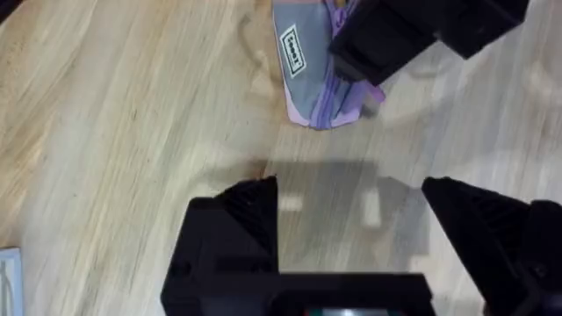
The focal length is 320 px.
From where the picture was taken, the bag seen at (306, 79) is about 0.268 m away.
The direct distance between pixel (304, 31) and the bag seen at (306, 79) works out to 0.039 m.
Measured point to point, pixel (401, 38) and pixel (93, 253) are 0.332 m apart.
The distance separating pixel (82, 187) and pixel (421, 269) is roughly 0.346 m.
Of pixel (304, 31) and pixel (401, 38), the more distant from the viewpoint is pixel (304, 31).
Measured from the camera, pixel (421, 269) is 0.304 m away.
The image puts pixel (263, 30) at a depth of 0.334 m.
